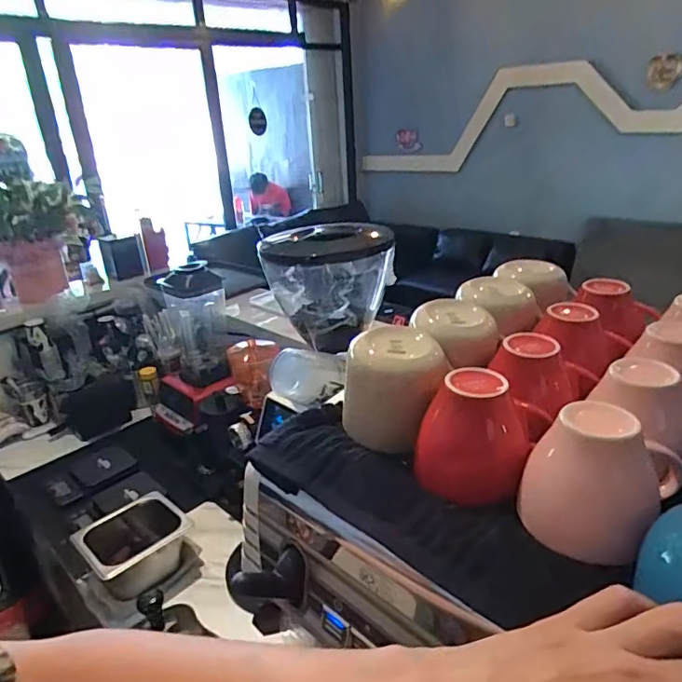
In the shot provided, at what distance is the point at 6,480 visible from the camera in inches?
50.51

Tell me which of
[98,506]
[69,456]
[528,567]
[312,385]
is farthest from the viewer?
[69,456]

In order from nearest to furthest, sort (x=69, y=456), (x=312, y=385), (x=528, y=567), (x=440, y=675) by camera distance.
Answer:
1. (x=440, y=675)
2. (x=528, y=567)
3. (x=312, y=385)
4. (x=69, y=456)

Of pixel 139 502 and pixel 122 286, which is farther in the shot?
pixel 122 286

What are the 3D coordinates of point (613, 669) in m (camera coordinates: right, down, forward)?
(0.120, 0.144, 0.229)

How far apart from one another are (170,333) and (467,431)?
1.184 m

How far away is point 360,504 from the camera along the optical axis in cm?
37.8

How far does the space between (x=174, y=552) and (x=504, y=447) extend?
0.816m

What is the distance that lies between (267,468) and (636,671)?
0.281 metres

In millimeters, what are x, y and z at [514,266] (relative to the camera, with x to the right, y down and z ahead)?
(200, -85, 599)

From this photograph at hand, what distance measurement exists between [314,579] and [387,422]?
13.7cm

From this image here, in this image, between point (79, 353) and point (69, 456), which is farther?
point (79, 353)

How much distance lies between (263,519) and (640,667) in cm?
29.8

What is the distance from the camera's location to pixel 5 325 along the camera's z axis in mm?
1478

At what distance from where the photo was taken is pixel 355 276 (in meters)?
0.779

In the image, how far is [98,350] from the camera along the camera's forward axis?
154.8 cm

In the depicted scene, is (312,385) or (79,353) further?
(79,353)

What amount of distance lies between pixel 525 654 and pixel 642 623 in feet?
0.186

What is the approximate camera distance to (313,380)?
2.002 feet

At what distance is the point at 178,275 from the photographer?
1.247 meters

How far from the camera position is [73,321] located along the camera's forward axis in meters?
1.575

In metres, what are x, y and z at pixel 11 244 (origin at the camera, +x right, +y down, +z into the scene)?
(-0.948, -0.277, 1.500)

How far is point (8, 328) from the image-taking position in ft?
4.853
